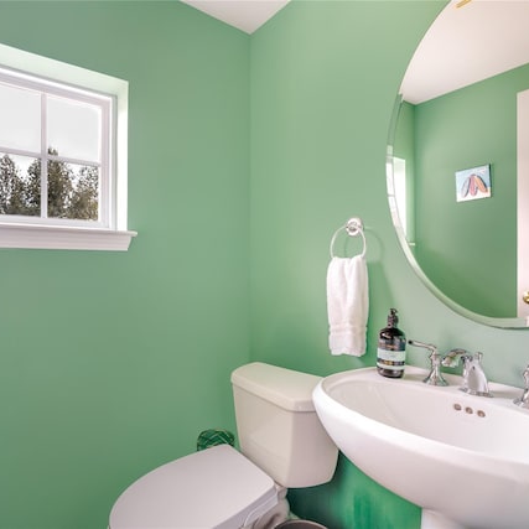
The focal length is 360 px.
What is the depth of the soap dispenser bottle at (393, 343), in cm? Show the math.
Opposite edges: (394, 308), (390, 378)
True size ~ 20.7 cm
Size in pixels = sqrt((394 - 390)**2 + (378 - 308)**2) = 70 px
Depth = focal length * true size / size in pixels = 360 * 20.7 / 70 = 106.5 cm
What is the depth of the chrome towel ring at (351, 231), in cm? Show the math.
Opposite edges: (360, 219), (360, 255)
True size ~ 12.9 cm
Size in pixels = 255 - 219 = 36 px
Depth = focal length * true size / size in pixels = 360 * 12.9 / 36 = 129.0 cm
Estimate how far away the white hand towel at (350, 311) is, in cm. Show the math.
Opposite edges: (346, 257), (349, 356)
True size ~ 33.3 cm
Size in pixels = sqrt((349 - 346)**2 + (356 - 257)**2) = 99 px
Depth = focal length * true size / size in pixels = 360 * 33.3 / 99 = 121.1 cm
